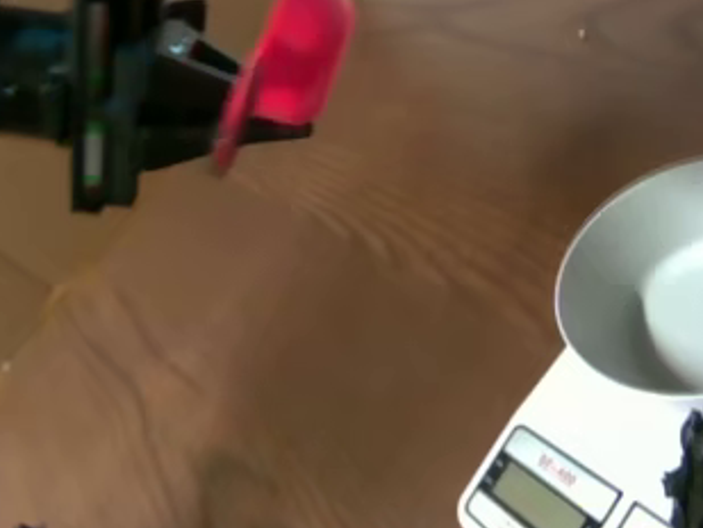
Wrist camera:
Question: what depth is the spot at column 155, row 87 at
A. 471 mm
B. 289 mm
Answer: B

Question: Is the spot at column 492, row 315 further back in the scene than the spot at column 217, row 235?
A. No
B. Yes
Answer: A

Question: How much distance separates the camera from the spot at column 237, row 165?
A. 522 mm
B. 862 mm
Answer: B

